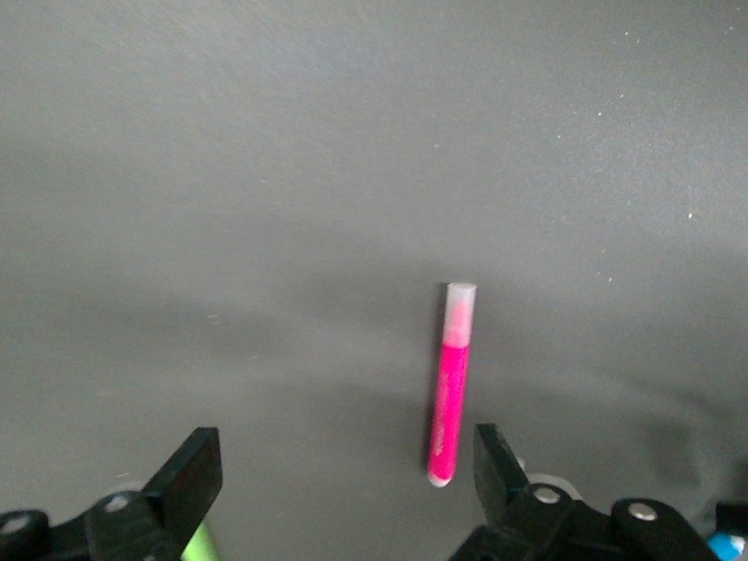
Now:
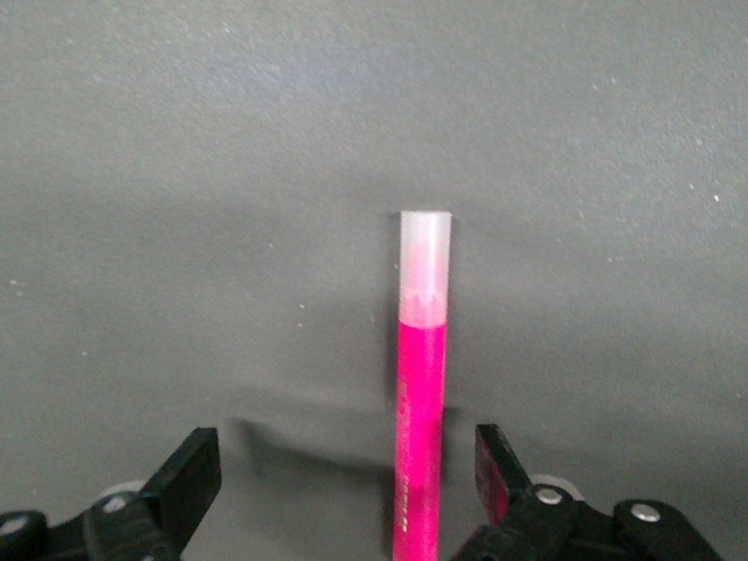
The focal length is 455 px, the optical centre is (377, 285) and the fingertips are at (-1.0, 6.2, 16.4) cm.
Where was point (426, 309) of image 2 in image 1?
[460, 336]
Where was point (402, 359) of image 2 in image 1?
[443, 362]
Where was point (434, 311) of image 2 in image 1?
[465, 338]
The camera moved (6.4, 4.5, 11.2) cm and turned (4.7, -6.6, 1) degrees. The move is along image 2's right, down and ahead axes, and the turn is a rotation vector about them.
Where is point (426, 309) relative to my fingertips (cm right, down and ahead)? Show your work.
Same point in image 1: (460, 336)
Lens distortion: small
With the camera's turn undone = (460, 336) rotated by (-4.7, 6.6, -1) degrees = (518, 374)
Parallax in x = 518 - 426 = 92 px
Pixels from centre = 518 - 377 = 141 px
Depth = (focal length × move right - pixels from centre × move ahead) / parallax = (455 × 6.4 - 141 × 11.2) / 92 = (2912 - 1579.2) / 92 = 1332.8 / 92 = 14.5 cm
Right of the camera = (x - centre x) × depth / focal length = (426 - 377) × 14.5 / 455 = 1.6 cm
Down from the camera = (y - centre y) × depth / focal length = (309 - 285) × 14.5 / 455 = 0.8 cm
Offset = (right, down, depth) - fingertips = (1.6, 0.8, 14.5) - (-1.0, 6.2, 16.4) = (2.6, -5.4, -1.9) cm
Between the fingers? no
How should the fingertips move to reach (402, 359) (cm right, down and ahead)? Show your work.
Same point in image 1: (443, 362)
Lens distortion: small
With the camera's turn undone = (443, 362) rotated by (-4.7, 6.6, -1) degrees = (501, 402)
Parallax in x = 501 - 402 = 99 px
Pixels from centre = 501 - 377 = 124 px
Depth = (focal length × move right - pixels from centre × move ahead) / parallax = (455 × 6.4 - 124 × 11.2) / 99 = (2912 - 1388.8) / 99 = 1523.2 / 99 = 15.4 cm
Right of the camera = (x - centre x) × depth / focal length = (402 - 377) × 15.4 / 455 = 0.8 cm
Down from the camera = (y - centre y) × depth / focal length = (359 - 285) × 15.4 / 455 = 2.5 cm
Offset = (right, down, depth) - fingertips = (0.8, 2.5, 15.4) - (-1.0, 6.2, 16.4) = (1.8, -3.7, -1.0) cm
Between the fingers? no
